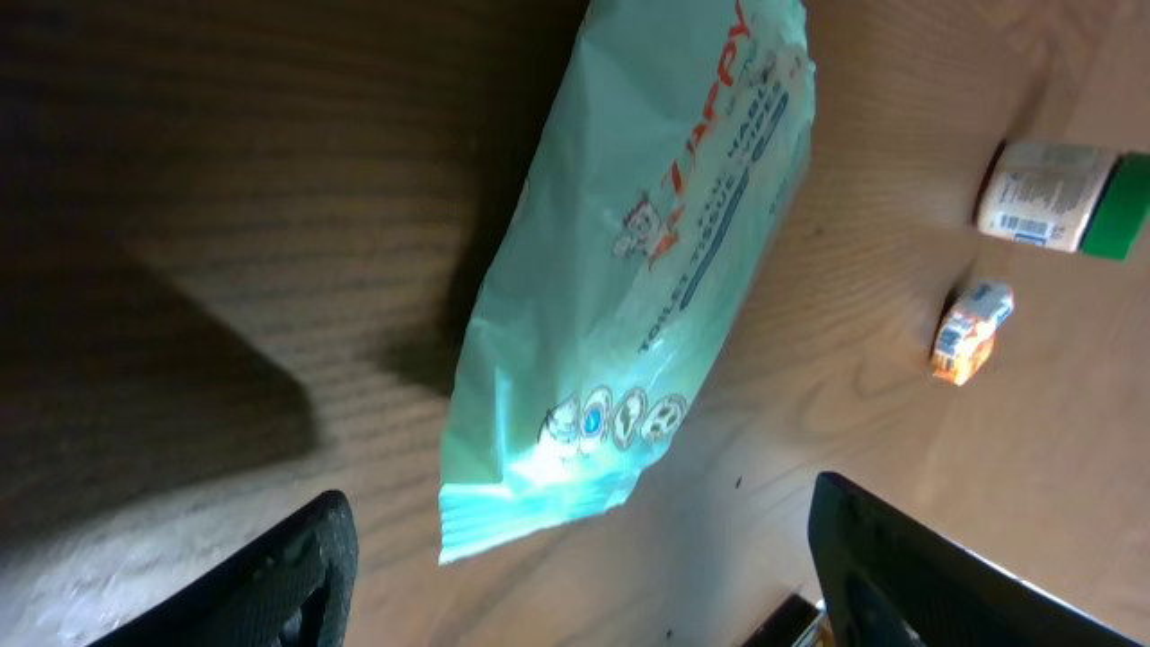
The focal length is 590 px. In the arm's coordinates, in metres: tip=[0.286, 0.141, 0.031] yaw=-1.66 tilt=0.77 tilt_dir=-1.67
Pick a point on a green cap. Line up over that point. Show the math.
Green cap: pixel (1123, 205)
Spot straight below the gripper: (511, 489)
Error right in the picture: about 0.419 m
Error up in the picture: about -0.010 m (measured in the arm's xy plane; from this camera angle, the point appears above the landing spot)
Picture right, in the arm's axes = (cos(yaw), sin(yaw)) = (cos(-1.66), sin(-1.66)) = (-0.089, -0.996)
Picture up, in the arm's axes = (-sin(yaw), cos(yaw)) = (0.996, -0.089)
Move = error right * picture right + error up * picture up = 0.419 * (-0.089, -0.996) + (-0.010) * (0.996, -0.089) = (-0.047, -0.416) m
Target = tip + move = (0.286, 0.141) + (-0.047, -0.416) = (0.239, -0.275) m
Length of the move = sqrt((-0.047)^2 + (-0.416)^2) = 0.419 m
Lined up before the move (within 0.02 m)? 0.419 >= 0.02, so no
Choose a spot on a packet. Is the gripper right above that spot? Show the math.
Packet: pixel (669, 168)
Spot straight below the gripper: (511, 489)
Error right in the picture: about 0.034 m
Error up in the picture: about 0.052 m
Picture right, in the arm's axes = (cos(yaw), sin(yaw)) = (cos(-1.66), sin(-1.66)) = (-0.089, -0.996)
Picture up, in the arm's axes = (-sin(yaw), cos(yaw)) = (0.996, -0.089)
Move = error right * picture right + error up * picture up = 0.034 * (-0.089, -0.996) + 0.052 * (0.996, -0.089) = (0.049, -0.038) m
Target = tip + move = (0.286, 0.141) + (0.049, -0.038) = (0.335, 0.103) m
Length of the move = sqrt(0.049^2 + (-0.038)^2) = 0.062 m
Lined up (within 0.02 m)? 0.062 >= 0.02, so no
